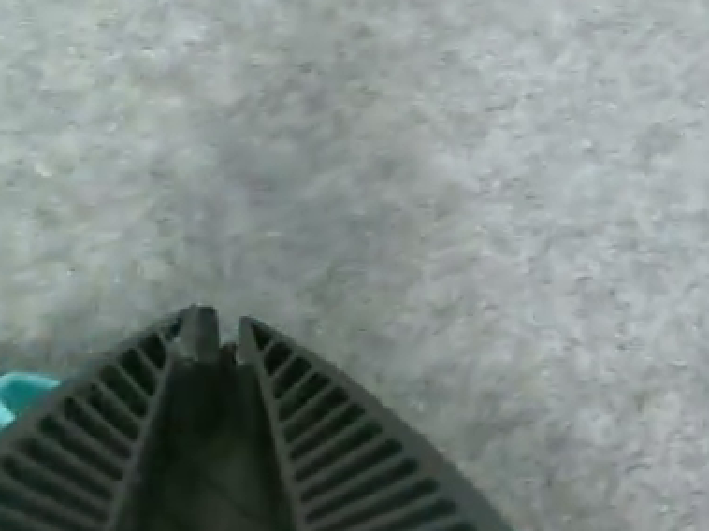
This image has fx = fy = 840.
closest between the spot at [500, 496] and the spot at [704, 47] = The spot at [500, 496]
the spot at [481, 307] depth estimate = 9.3 in
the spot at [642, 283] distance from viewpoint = 10.3 in
